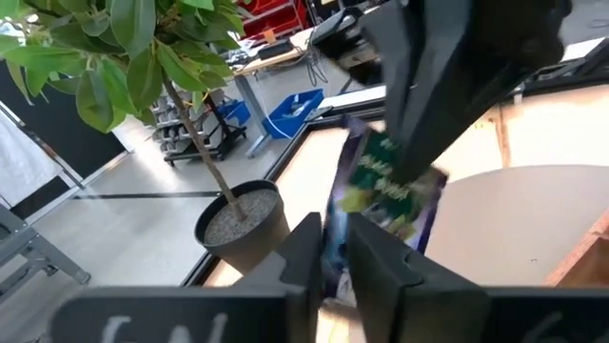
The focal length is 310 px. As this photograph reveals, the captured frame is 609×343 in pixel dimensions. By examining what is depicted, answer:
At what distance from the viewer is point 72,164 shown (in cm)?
374.3

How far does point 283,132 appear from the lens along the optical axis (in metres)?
2.777

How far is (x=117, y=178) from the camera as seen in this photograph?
12.583 ft

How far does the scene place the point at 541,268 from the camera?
28.6 centimetres

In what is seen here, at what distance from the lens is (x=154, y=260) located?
6.849 ft

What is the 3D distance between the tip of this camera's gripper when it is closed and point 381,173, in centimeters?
2.8

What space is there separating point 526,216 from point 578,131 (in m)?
0.179

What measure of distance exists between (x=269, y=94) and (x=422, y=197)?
12.757 feet

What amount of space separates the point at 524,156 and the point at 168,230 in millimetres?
2410

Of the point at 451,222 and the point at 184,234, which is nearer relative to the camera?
the point at 451,222

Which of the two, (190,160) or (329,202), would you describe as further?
(190,160)

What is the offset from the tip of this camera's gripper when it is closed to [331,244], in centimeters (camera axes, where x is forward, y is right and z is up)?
(0.0, -0.1, -0.6)

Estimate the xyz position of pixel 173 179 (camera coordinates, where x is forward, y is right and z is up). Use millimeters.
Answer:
(3149, -1369, -55)

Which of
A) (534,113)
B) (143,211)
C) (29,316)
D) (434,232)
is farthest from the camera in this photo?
(143,211)

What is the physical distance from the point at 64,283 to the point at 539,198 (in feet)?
9.383

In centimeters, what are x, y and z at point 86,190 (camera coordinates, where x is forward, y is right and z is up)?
(395.1, -286.5, -20.6)

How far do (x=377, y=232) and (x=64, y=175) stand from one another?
15.457 ft

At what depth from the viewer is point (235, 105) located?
345.9 cm

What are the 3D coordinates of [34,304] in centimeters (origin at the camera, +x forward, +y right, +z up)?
(212.7, -190.0, -90.8)

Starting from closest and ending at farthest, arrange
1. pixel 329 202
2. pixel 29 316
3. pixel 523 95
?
pixel 329 202, pixel 523 95, pixel 29 316

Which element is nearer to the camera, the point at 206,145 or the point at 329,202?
the point at 329,202

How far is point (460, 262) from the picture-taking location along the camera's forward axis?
32.3cm

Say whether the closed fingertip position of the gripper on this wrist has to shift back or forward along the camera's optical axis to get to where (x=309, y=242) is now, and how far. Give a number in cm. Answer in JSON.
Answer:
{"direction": "back", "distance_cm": 2.9}

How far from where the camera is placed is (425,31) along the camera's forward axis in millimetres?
137

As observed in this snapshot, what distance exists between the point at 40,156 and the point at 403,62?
4650 mm

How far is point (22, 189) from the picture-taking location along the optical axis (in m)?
3.469

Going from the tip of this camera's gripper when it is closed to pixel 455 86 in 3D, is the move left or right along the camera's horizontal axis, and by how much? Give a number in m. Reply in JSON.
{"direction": "right", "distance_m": 0.047}
